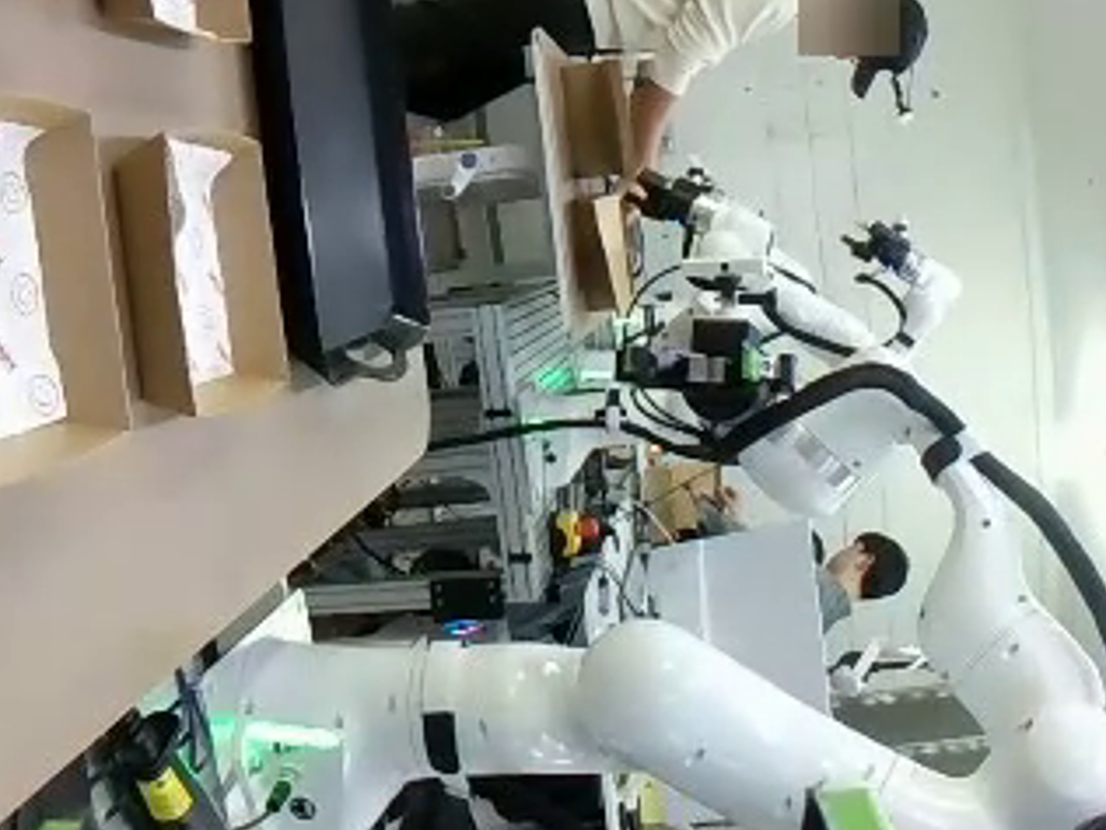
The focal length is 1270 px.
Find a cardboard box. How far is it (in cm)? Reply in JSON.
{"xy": [176, 351], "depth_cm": 60.7}
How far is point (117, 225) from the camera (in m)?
0.61
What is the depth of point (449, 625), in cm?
251.1
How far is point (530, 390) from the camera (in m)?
2.58
